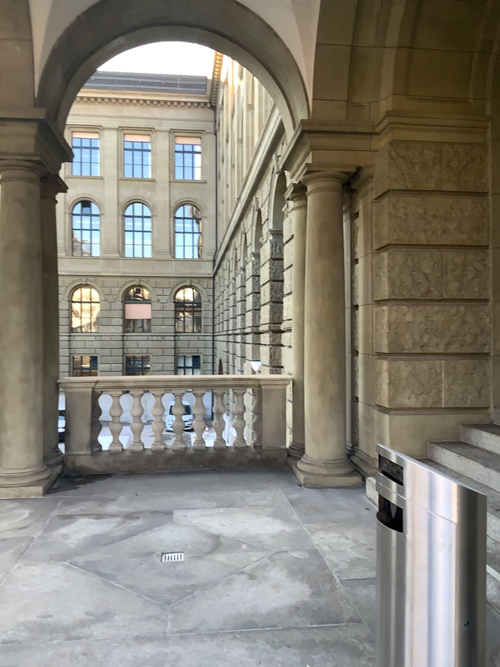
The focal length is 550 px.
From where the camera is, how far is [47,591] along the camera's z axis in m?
3.10

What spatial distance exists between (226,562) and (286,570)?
39 centimetres

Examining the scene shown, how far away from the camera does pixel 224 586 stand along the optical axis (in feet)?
10.4

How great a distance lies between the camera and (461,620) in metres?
1.83

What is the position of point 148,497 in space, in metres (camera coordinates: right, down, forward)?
(-0.89, 1.53, 4.92)

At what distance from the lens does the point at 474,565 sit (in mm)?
1805

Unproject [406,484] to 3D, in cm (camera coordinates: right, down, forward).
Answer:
(52, 52, 183)

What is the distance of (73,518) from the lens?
14.2ft

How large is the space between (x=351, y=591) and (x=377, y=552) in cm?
57

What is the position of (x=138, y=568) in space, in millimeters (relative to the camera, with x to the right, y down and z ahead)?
(-685, 1491, 3412)

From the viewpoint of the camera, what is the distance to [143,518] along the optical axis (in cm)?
433

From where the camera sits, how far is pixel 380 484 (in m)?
4.14

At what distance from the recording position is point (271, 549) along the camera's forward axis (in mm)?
3689

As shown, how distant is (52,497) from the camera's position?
16.1 feet
